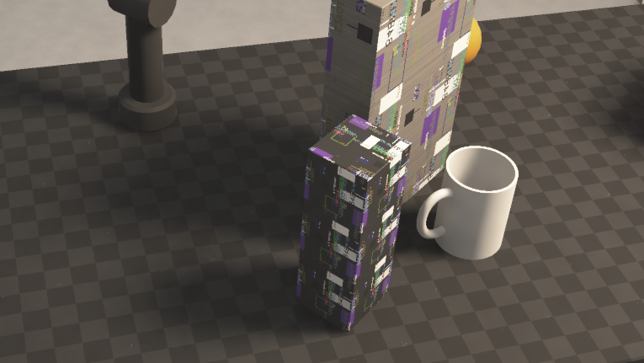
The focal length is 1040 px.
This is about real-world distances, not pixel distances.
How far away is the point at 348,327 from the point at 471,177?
0.762 ft

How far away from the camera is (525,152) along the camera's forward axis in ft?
4.136

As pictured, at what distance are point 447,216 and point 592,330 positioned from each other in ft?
0.615

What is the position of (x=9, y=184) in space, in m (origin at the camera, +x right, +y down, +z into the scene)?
(-0.344, 0.004, 1.153)

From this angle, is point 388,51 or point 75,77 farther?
point 75,77

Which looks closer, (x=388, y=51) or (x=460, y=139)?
(x=388, y=51)

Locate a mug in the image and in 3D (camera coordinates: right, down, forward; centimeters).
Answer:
(468, 209), at (15.1, 2.9, 106.9)

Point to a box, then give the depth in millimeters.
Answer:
[401,54], 992 millimeters

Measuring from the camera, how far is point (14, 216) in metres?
1.116

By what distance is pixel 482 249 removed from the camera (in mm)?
1106

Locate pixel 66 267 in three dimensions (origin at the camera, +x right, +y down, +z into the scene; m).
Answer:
(-0.260, 0.087, 1.065)

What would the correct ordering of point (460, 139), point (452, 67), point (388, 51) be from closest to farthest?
point (388, 51)
point (452, 67)
point (460, 139)

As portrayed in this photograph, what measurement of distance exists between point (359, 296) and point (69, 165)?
39.2cm

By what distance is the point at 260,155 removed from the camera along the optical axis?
122.2cm

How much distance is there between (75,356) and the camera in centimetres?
97.9

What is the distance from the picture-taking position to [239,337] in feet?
3.315

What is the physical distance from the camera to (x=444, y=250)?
3.679 ft

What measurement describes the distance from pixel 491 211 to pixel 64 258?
442mm

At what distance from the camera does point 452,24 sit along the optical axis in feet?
3.467
